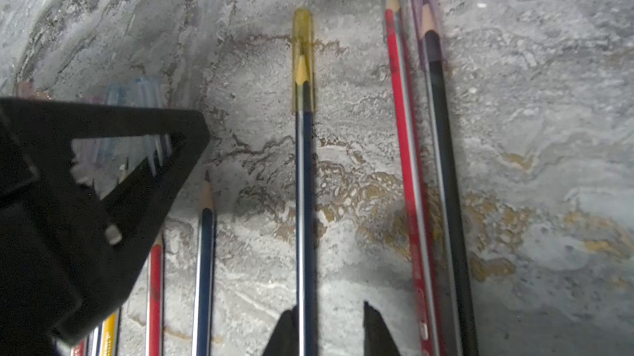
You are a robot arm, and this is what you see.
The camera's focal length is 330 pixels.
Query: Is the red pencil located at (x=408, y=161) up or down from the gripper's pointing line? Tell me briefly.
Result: Move up.
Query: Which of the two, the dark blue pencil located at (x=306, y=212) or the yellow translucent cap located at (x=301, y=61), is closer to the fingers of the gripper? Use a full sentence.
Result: From the fingertips, the nearer of the dark blue pencil located at (x=306, y=212) and the yellow translucent cap located at (x=301, y=61) is the dark blue pencil.
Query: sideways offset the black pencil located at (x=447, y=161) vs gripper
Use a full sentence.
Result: The left-right offset of the black pencil located at (x=447, y=161) with respect to the end effector is 3.9cm to the right.
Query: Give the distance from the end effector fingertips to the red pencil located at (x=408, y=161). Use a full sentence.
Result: The gap between the jaw tips and the red pencil located at (x=408, y=161) is about 5.9cm.
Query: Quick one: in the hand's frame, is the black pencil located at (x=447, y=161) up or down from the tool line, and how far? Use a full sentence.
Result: In the eye-in-hand camera, the up/down gap between the gripper's aim and the black pencil located at (x=447, y=161) is 3.1cm up.
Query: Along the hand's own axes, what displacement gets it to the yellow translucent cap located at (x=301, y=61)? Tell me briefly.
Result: You'd move 1.6cm to the left, 5.2cm up and 8.7cm forward.
